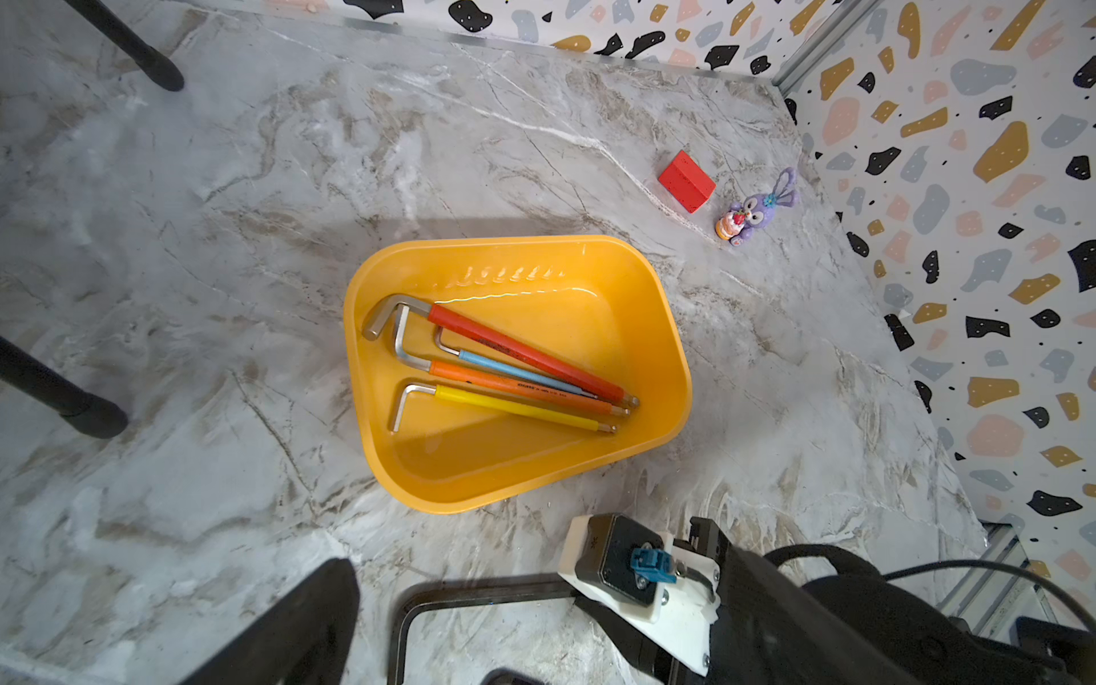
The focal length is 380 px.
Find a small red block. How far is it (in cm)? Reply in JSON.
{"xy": [686, 181], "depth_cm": 43.4}
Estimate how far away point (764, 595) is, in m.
0.078
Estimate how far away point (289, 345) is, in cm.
26.6
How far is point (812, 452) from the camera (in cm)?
42.9
